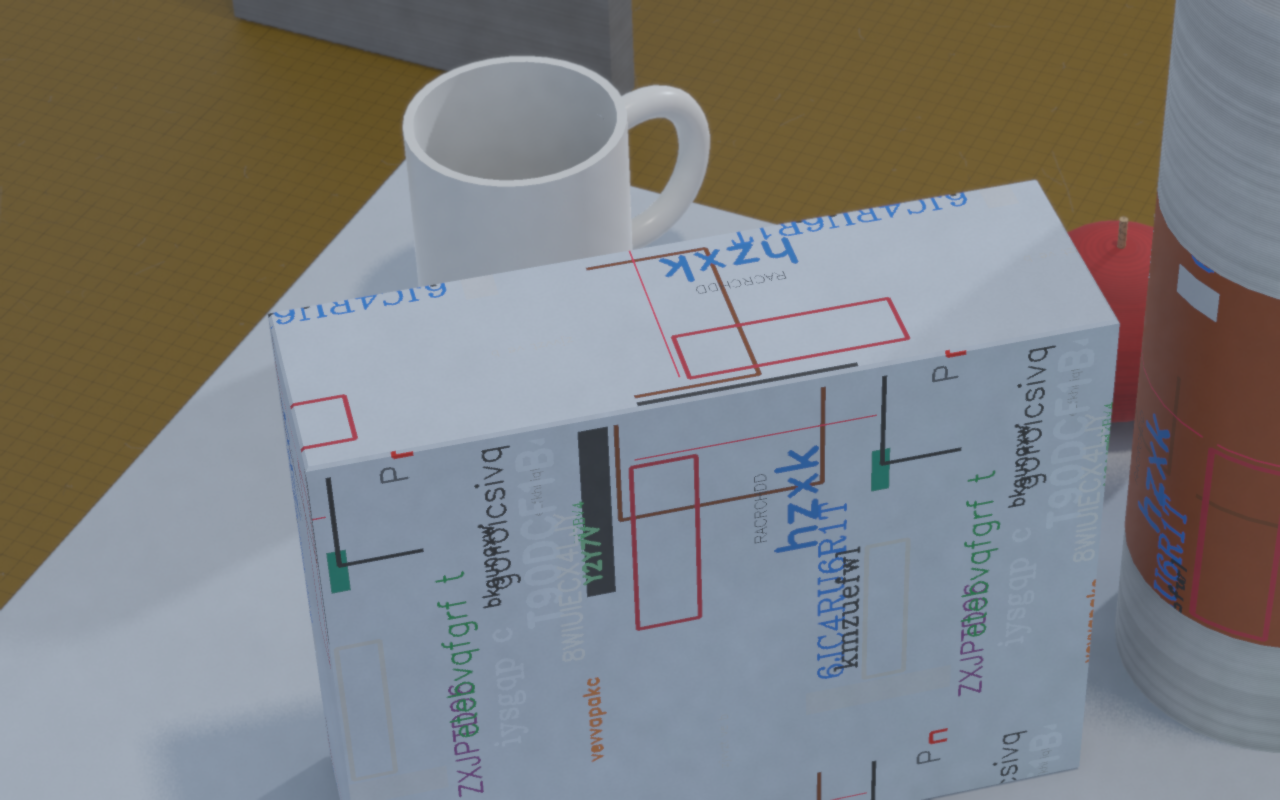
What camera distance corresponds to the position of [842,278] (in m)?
0.748

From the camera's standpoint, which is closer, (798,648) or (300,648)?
(798,648)

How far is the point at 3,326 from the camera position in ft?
7.348

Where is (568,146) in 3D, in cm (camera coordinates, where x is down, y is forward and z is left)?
(-8.0, 97.1, 2.3)

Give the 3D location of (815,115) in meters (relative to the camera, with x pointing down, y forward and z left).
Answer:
(-0.223, 2.409, -0.138)

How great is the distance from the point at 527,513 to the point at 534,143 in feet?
0.890

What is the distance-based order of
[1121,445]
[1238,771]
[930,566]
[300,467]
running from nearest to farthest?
[300,467] < [930,566] < [1238,771] < [1121,445]

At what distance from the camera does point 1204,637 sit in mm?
820

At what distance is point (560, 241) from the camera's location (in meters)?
0.922

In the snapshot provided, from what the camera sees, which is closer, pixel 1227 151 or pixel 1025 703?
pixel 1227 151

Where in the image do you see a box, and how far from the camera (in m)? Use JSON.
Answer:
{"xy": [711, 513], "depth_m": 0.740}

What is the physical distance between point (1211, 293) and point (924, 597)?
105mm

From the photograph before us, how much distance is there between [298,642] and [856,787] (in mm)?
171

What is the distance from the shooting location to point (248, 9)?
8.277ft

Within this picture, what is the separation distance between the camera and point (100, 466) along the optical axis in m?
2.119

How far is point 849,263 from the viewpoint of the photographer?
2.467 feet

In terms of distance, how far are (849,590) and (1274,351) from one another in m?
0.120

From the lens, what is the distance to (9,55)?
2508 mm
